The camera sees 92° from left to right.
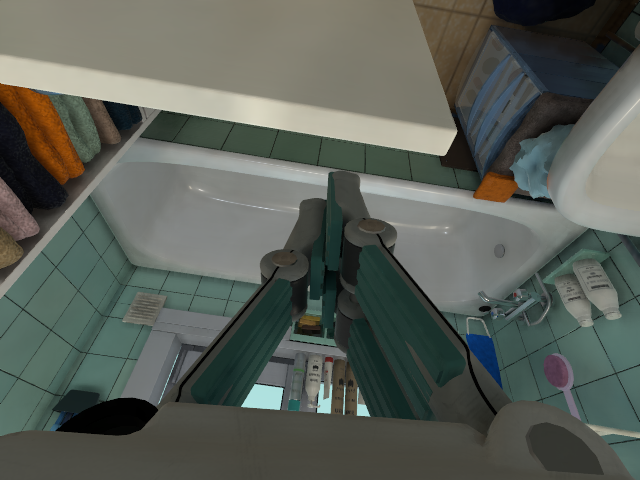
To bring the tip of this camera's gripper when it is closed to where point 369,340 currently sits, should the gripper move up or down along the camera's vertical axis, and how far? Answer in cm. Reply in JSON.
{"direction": "down", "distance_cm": 3.1}

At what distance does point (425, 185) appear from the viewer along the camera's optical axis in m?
0.950

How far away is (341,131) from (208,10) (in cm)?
16.0

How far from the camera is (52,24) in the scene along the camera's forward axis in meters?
0.186

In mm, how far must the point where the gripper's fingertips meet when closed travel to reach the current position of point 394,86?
116

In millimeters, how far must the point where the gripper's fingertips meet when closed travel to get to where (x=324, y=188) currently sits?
1404

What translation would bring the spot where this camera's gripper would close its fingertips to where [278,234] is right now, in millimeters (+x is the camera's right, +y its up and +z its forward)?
(-210, 25, 1424)

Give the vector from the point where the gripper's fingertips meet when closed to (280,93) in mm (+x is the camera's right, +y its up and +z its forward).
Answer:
(-24, 76, 36)

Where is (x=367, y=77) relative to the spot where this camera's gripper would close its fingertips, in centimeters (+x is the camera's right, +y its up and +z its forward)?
(2.7, 9.8, 6.2)

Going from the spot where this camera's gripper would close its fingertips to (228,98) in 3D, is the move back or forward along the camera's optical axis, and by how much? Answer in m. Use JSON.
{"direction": "forward", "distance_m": 0.033}

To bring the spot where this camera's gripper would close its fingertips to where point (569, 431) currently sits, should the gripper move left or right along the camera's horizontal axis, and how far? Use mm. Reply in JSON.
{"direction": "right", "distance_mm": 29}

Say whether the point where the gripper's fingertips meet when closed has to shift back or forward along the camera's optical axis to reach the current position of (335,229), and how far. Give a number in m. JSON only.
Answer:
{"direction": "back", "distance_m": 0.038}

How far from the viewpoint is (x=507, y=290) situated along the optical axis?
1.302m

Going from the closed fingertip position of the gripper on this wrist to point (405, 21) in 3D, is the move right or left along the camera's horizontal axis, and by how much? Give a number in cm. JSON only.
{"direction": "right", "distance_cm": 7.3}

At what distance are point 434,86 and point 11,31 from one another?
0.247 metres

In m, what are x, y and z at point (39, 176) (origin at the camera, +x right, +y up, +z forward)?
(-0.432, 0.098, 0.479)

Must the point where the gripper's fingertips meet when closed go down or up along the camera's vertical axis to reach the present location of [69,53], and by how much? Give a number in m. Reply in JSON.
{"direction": "up", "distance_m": 0.097}

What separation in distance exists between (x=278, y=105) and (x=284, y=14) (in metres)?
0.139

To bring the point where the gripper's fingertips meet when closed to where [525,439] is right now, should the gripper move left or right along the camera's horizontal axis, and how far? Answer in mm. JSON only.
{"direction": "right", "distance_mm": 23}

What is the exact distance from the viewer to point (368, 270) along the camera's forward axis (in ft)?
0.251
